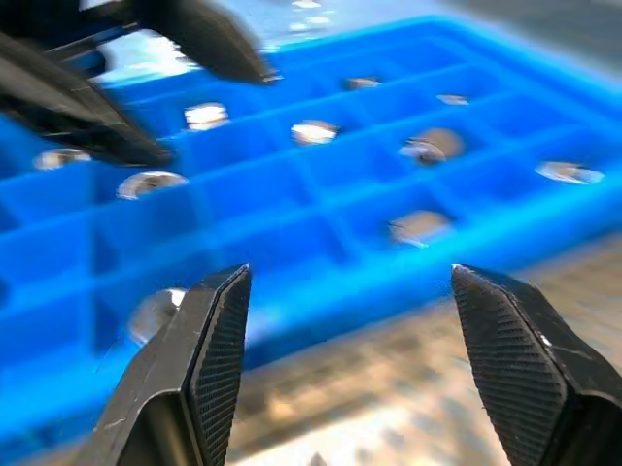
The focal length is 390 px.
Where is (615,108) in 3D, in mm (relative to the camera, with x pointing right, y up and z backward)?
(160, 66, -196)

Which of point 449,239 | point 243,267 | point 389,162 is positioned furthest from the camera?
point 389,162

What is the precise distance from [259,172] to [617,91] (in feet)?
0.644

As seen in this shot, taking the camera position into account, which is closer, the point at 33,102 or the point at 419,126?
the point at 33,102

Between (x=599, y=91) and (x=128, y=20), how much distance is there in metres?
0.236

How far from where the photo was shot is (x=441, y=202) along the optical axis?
0.183 metres

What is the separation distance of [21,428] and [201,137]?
174mm

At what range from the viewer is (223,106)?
0.276m

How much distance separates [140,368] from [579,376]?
0.071 m

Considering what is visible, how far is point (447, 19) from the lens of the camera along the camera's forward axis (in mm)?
296

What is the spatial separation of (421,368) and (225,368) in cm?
11.3

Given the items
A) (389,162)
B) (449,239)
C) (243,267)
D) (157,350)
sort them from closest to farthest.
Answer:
(157,350), (243,267), (449,239), (389,162)

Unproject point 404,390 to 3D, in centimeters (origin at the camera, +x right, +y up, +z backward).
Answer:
(4.1, -6.4, -15.8)

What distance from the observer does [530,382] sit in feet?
0.224

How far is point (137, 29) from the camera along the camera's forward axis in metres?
0.160

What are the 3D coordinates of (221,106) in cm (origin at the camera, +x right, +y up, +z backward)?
(-6.1, 9.3, -27.6)

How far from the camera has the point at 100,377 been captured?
0.373ft

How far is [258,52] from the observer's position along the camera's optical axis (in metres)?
0.158

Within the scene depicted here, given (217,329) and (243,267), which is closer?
(217,329)

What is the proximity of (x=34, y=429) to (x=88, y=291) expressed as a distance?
2.39 inches

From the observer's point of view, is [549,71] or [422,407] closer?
[422,407]

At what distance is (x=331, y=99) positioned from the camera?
0.832 ft

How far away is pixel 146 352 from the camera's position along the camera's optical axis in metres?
0.067
